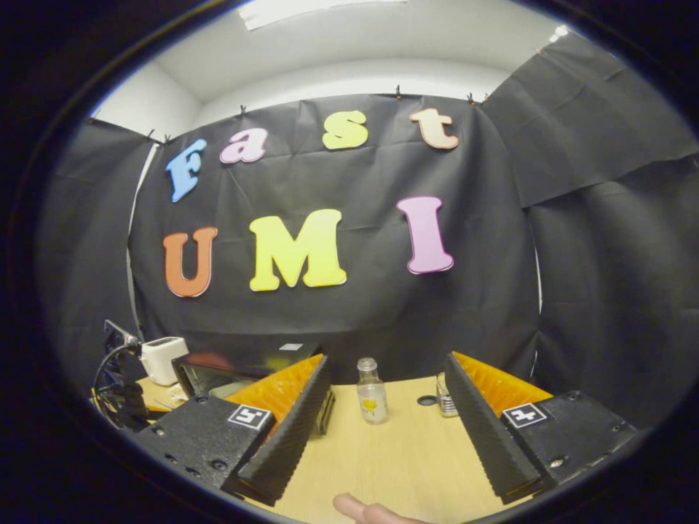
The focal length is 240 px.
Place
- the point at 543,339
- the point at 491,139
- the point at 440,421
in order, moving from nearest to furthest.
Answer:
1. the point at 440,421
2. the point at 543,339
3. the point at 491,139

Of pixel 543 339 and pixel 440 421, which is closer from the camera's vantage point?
pixel 440 421

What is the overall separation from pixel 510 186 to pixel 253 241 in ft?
3.375

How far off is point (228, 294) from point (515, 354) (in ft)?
3.698

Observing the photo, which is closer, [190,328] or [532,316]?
[532,316]

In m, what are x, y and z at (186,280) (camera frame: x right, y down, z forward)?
(-0.689, 0.080, 0.799)

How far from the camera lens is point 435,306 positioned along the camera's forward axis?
0.732 m

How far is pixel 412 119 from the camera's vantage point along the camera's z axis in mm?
825

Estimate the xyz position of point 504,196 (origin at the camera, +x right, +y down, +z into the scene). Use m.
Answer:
(0.593, -0.302, 0.733)

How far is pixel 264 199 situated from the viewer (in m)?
0.821

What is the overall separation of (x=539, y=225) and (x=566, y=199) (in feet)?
0.561

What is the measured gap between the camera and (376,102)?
860 millimetres

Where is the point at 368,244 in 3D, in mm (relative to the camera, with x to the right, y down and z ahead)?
(62, -65, 780)

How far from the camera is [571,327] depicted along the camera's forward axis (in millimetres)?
466

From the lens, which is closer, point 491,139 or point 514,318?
point 514,318

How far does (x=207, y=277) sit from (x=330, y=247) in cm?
51.7

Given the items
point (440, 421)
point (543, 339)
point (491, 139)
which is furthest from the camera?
point (491, 139)

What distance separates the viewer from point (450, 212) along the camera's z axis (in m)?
0.749

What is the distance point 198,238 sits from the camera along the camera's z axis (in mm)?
814

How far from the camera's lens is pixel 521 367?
25.73 inches

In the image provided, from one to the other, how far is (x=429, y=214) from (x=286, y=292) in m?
0.584

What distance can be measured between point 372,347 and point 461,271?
42.7 cm

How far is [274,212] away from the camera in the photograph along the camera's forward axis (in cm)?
81.8
